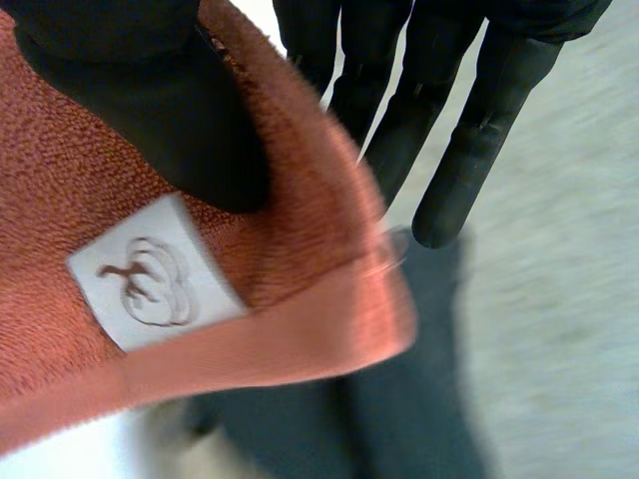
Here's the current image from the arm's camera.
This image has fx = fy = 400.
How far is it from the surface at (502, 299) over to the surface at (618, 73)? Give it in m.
About 0.326 m

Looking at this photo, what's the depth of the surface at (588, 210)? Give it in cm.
About 51.2 cm

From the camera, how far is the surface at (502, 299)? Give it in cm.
About 59.2 cm

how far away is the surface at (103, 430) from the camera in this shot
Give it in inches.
About 9.6 in

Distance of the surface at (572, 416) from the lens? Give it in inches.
About 23.4 in

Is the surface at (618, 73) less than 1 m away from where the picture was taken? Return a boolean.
True

